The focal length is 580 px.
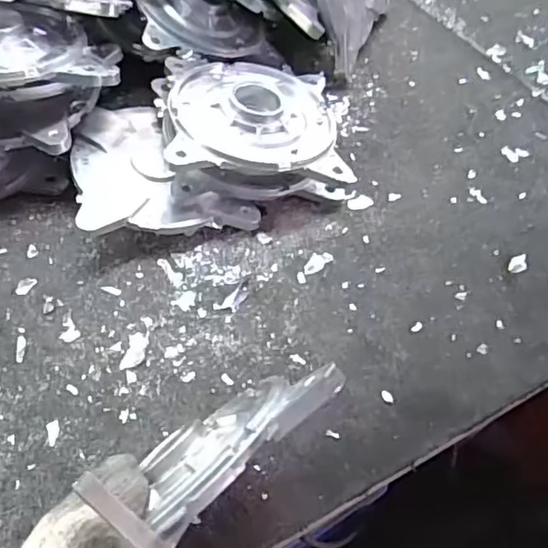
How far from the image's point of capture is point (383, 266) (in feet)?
1.546

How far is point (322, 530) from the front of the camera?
887mm

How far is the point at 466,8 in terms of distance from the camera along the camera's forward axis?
2.197ft

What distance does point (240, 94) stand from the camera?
473 mm

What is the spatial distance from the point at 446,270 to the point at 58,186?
0.320 m

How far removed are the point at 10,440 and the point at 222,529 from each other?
14.9cm

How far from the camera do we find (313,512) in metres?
0.362

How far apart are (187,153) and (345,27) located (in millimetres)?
223

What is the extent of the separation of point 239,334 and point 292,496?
11.7 cm

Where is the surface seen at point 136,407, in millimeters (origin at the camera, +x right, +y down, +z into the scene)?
(-93, 90, 386)

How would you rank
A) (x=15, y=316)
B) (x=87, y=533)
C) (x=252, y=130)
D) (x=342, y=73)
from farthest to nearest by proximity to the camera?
1. (x=342, y=73)
2. (x=252, y=130)
3. (x=15, y=316)
4. (x=87, y=533)

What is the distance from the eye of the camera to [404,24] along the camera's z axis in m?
0.639

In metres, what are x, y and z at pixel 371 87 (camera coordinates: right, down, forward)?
(0.091, -0.181, 0.587)

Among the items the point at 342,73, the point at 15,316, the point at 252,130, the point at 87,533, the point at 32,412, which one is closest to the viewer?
the point at 87,533

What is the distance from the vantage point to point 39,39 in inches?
17.26

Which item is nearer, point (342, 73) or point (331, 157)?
point (331, 157)

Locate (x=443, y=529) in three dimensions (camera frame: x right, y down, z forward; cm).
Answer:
(26.5, 41.0, 97.9)

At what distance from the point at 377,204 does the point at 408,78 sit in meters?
0.165

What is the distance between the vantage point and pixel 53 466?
0.357 meters

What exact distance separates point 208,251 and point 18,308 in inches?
5.96

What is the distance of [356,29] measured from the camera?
576 millimetres

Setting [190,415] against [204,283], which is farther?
[204,283]

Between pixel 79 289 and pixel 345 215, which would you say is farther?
pixel 345 215
